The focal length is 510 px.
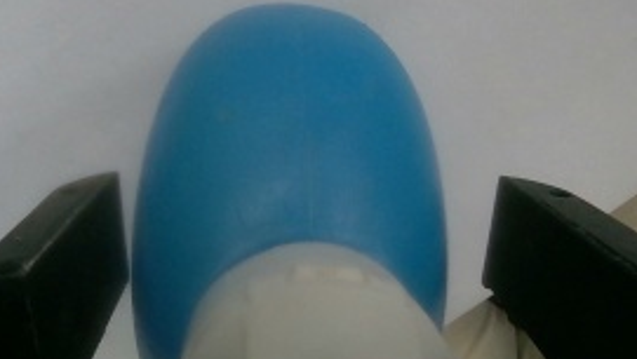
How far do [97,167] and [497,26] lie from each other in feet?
0.634

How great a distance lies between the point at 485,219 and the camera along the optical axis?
0.861 feet

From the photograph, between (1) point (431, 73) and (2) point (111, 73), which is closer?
(2) point (111, 73)

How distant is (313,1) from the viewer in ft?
0.745

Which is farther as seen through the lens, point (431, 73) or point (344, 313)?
point (431, 73)

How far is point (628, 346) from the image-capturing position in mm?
76

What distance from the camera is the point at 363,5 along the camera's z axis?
231 millimetres

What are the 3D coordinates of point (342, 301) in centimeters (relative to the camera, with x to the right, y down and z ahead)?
(0.2, 1.3, 5.6)

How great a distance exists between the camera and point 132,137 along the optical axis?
22.4cm

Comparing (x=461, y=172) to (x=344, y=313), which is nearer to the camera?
(x=344, y=313)

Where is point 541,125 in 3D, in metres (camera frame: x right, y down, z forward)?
(0.105, -0.026, 0.257)

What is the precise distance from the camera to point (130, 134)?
224mm

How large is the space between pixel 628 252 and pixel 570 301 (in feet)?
0.043

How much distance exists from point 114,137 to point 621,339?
20.3 centimetres

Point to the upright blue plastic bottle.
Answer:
(287, 177)

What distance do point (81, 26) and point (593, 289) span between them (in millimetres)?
211

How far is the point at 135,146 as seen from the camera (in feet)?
0.739

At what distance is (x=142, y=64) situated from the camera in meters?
0.219
